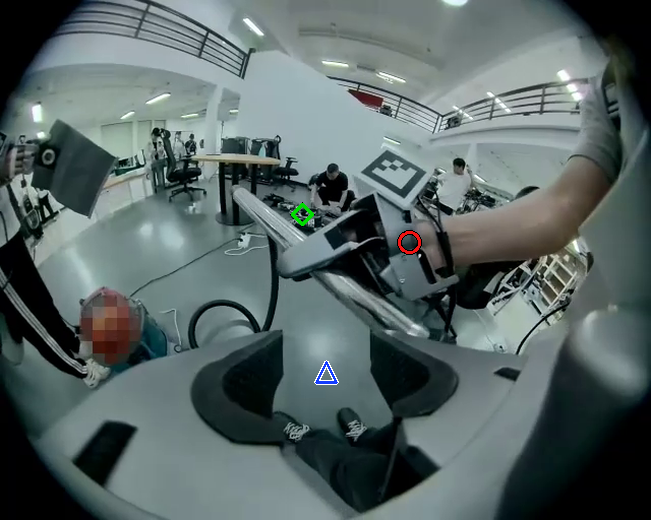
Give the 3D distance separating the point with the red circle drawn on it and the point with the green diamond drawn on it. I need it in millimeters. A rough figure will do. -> 2061 mm
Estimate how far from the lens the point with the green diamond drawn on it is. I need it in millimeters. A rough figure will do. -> 2072 mm
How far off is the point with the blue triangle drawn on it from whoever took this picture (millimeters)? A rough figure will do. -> 724 mm
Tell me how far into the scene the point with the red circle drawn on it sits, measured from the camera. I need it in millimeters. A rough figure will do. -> 129 mm
